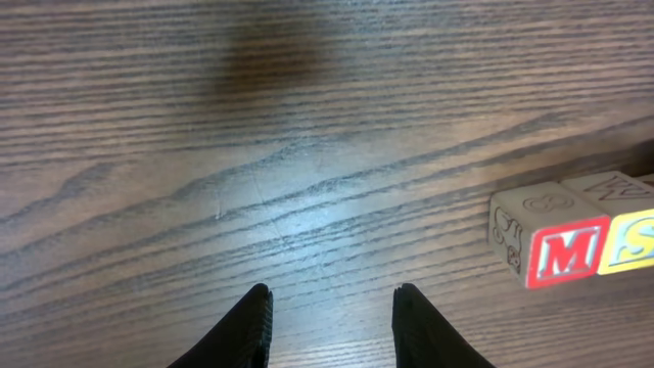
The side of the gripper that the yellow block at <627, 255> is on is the right.
